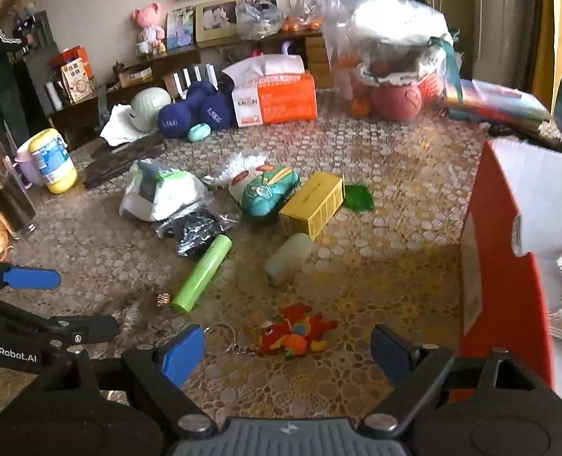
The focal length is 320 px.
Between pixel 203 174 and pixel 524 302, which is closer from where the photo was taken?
pixel 524 302

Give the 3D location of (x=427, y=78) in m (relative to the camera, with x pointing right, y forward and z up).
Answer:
(0.229, 0.429, 0.243)

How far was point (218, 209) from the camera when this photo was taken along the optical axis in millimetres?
313

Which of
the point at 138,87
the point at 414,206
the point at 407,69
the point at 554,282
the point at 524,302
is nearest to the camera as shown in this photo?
the point at 524,302

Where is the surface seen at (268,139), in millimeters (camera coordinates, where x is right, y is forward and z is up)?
(-19, 469, 133)

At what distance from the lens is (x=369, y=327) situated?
0.22 meters

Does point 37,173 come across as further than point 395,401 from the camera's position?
Yes

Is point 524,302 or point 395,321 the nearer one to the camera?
point 524,302

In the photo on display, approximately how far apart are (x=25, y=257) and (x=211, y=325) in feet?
1.10

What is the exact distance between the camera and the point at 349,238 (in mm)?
292

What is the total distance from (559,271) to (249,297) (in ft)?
0.96

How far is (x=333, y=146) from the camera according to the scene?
0.43m

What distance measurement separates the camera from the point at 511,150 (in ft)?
0.63

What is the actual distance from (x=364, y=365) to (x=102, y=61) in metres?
2.67

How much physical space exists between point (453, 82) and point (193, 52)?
1.76m

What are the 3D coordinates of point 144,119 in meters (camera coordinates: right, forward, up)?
(-0.256, 0.539, 0.209)

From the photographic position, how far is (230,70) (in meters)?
0.48

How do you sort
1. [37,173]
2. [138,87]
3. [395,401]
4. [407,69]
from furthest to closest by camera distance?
1. [138,87]
2. [37,173]
3. [407,69]
4. [395,401]

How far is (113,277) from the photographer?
0.30 meters

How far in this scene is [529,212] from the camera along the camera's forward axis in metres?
0.21

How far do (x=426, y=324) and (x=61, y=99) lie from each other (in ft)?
9.00

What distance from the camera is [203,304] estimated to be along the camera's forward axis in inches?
10.09

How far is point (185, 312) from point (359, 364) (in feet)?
0.47
